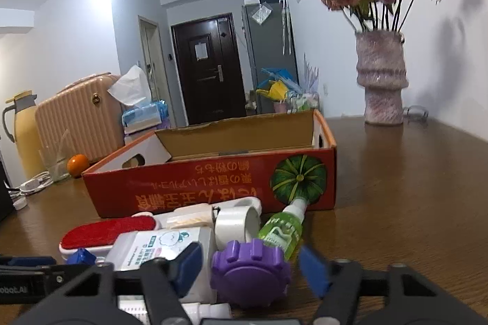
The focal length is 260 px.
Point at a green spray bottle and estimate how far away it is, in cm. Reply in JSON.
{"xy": [282, 230], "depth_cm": 19.8}
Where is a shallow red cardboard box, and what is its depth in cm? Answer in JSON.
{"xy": [277, 158], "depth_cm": 25.2}
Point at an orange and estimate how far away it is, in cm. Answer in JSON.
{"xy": [78, 163], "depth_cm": 54.2}
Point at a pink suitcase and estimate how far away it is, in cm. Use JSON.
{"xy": [84, 108], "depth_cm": 55.0}
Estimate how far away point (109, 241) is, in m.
0.218
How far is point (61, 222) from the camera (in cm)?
33.6
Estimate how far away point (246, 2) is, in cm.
247.4
